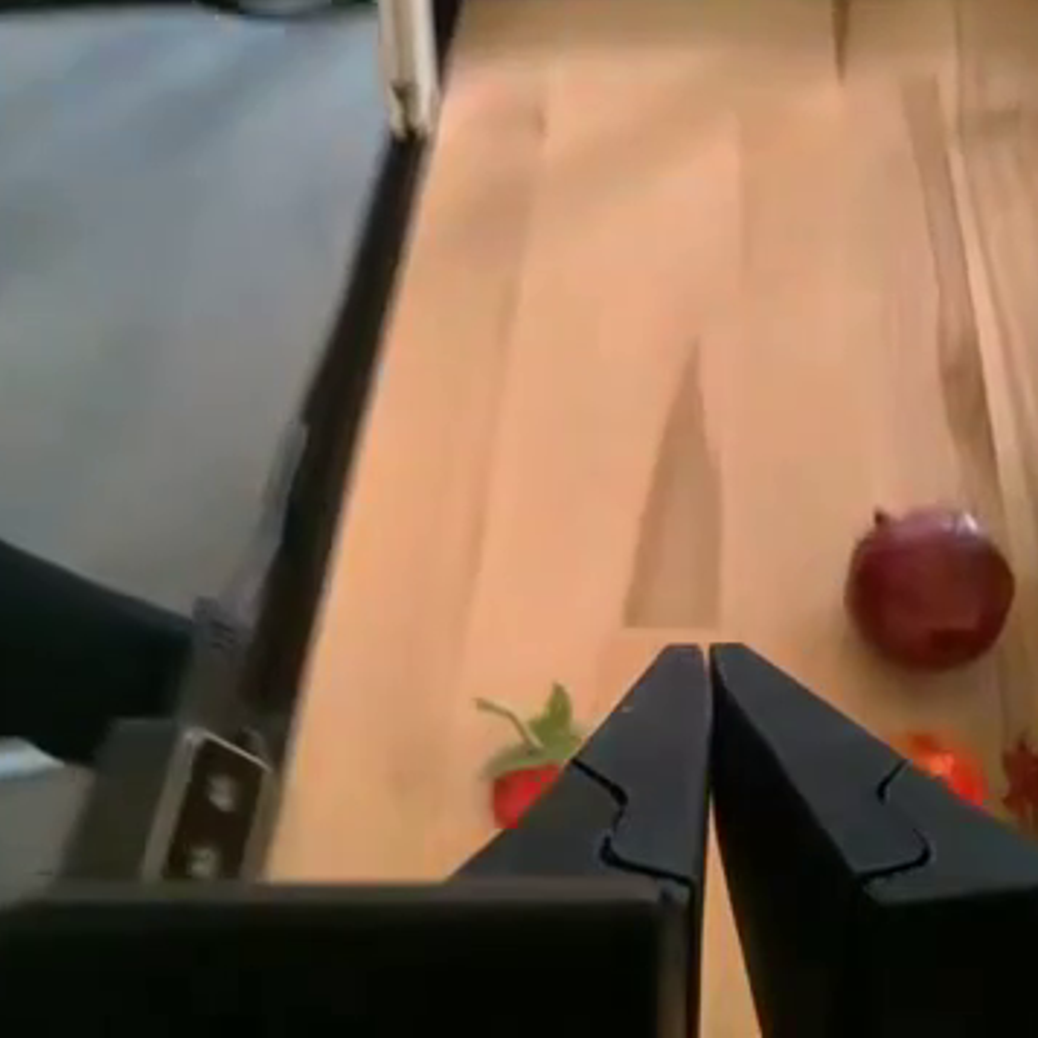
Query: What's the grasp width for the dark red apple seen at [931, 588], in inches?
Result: 1.8in
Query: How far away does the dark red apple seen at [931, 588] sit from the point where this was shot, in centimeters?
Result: 25.7cm
